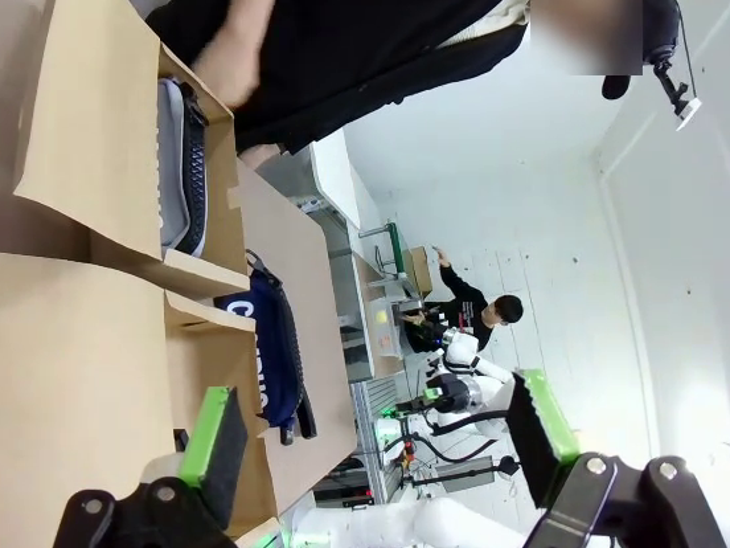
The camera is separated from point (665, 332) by 2.781 m.
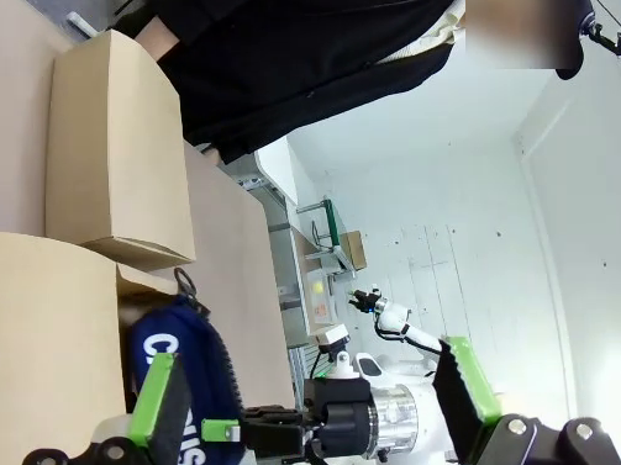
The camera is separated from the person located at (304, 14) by 0.736 m.
